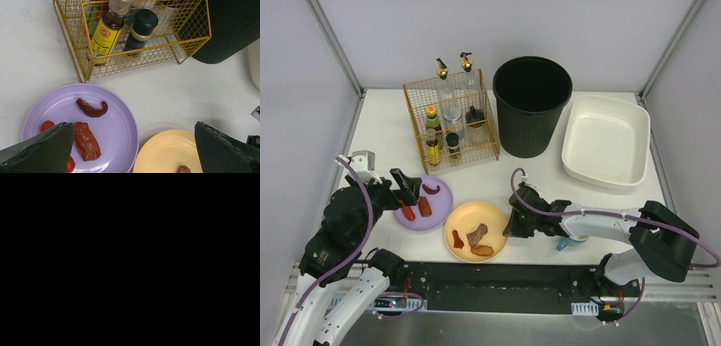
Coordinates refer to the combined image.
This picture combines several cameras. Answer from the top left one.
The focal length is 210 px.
Input: The curled tentacle at (92, 108) - right of the hand or not?
Output: no
Input: The reddish-brown strip at (87, 140) - right of the hand or not?
Output: no
Input: The purple plate at (116, 123) - right of the hand or not?
Output: no
Input: what's the forward distance to the curled tentacle at (92, 108) from the fingertips along the gripper's axis
Use centimetres.
Output: 16.2
Input: How far to go forward till I'm level with the purple plate at (116, 123) in centimetres?
Output: 15.1
